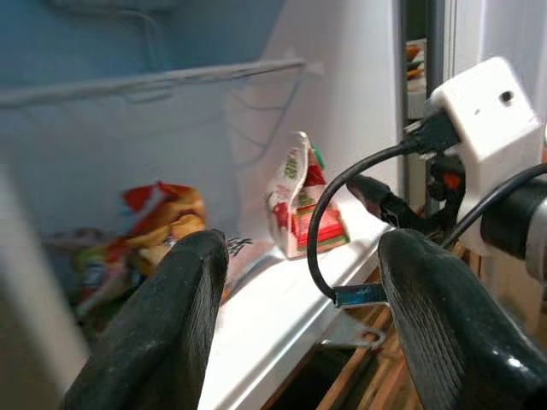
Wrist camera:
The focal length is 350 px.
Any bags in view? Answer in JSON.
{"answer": true}
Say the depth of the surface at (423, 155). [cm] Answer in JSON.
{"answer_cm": 18.2}
